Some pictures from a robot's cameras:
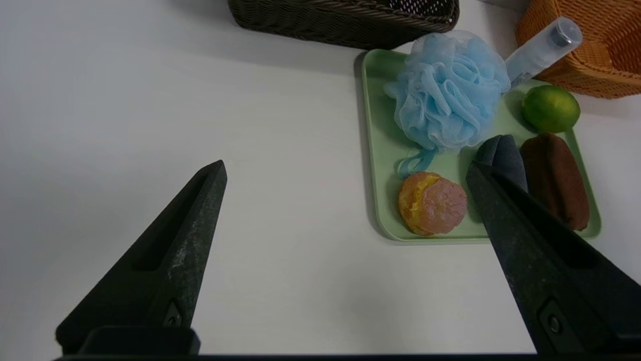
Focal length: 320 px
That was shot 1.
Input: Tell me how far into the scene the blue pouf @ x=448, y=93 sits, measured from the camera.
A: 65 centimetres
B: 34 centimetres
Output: B
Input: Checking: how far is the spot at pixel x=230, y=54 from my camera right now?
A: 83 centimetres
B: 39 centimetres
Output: B
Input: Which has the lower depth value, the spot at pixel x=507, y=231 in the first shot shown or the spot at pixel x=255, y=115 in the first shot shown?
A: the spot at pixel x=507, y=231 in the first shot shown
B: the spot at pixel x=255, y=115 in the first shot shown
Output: A
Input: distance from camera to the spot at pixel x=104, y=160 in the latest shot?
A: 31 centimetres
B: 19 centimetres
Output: A
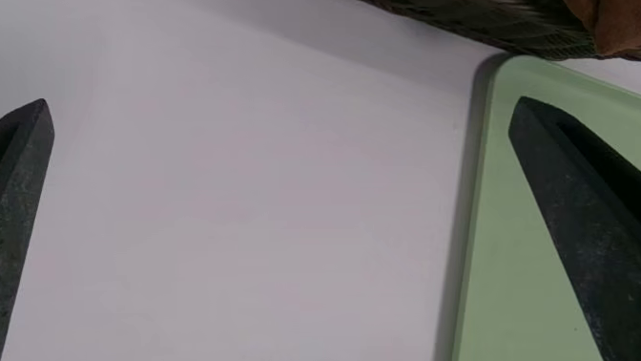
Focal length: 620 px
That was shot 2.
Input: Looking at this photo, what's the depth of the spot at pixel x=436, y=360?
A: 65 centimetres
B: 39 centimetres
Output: B
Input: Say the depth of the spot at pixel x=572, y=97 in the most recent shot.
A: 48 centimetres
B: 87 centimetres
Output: A
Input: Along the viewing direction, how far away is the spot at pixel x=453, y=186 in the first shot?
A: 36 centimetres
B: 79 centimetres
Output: A
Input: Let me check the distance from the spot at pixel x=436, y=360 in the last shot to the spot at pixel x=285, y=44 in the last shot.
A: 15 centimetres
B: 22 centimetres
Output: B
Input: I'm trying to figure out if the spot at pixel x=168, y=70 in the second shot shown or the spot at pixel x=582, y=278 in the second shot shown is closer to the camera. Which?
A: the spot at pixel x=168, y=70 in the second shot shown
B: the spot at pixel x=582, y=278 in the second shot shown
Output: B
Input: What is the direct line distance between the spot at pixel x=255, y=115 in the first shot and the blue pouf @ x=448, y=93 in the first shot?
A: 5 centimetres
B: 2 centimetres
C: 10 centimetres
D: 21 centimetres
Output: D
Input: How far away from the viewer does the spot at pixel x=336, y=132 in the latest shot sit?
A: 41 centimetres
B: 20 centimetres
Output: A
